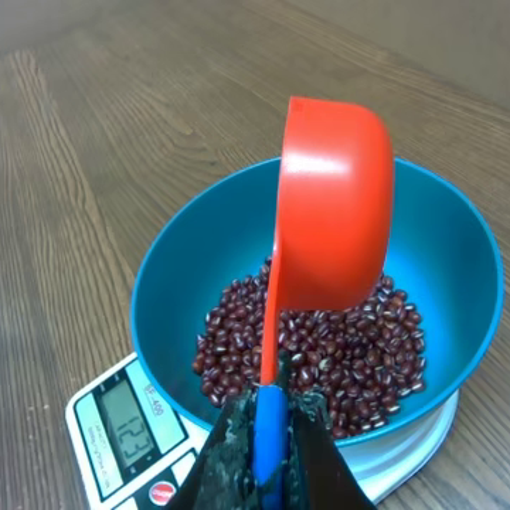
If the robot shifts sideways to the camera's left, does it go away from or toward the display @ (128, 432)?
Toward

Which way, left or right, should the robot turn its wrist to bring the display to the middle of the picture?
Left

